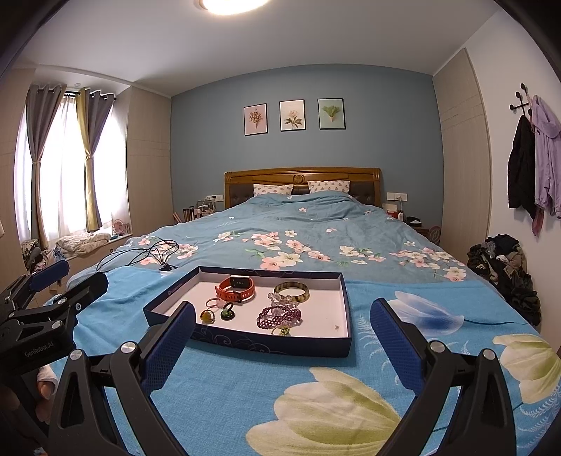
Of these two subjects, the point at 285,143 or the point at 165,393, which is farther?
the point at 285,143

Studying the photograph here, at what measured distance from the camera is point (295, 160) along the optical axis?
231.5 cm

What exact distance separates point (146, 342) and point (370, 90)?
108.86 inches

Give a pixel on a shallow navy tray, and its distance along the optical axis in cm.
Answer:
(245, 340), 23.8 cm

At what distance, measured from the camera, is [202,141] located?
2.491 meters

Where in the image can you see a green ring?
(228, 312)

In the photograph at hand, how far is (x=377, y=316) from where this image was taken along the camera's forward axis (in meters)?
0.098

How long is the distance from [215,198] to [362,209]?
1.798m

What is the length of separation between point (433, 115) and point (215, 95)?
9.125ft

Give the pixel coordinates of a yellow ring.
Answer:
[207,316]

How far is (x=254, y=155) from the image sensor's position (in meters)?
2.400

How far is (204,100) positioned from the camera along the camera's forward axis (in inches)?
91.18

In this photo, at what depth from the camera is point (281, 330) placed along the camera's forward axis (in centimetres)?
27.6

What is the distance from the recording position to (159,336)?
0.072m

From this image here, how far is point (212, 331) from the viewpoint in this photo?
0.803ft

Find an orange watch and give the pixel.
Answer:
[235,288]

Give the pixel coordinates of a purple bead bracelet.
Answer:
(278, 316)

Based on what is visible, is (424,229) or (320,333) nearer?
(320,333)

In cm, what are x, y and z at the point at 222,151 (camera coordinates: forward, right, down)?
(247.1, -75.0, -115.4)

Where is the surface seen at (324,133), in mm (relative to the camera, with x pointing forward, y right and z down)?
(2155, 474, -1227)

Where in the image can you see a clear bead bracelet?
(282, 299)

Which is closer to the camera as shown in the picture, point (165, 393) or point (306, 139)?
point (165, 393)

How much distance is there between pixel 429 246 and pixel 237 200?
209.2 centimetres
